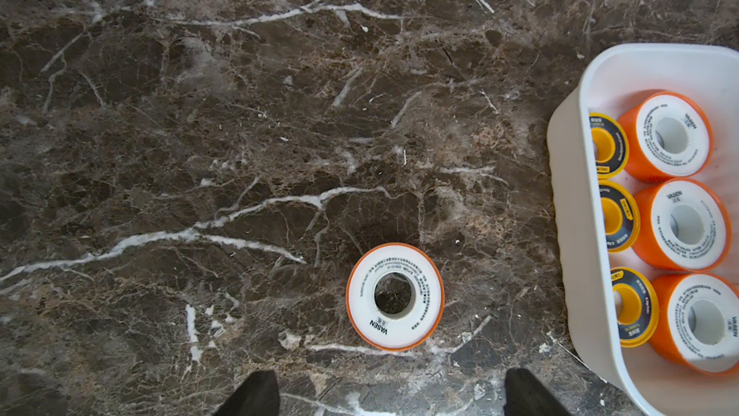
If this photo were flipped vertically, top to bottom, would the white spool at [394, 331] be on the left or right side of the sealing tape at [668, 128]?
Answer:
Left.
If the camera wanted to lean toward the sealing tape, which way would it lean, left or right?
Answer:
Right.
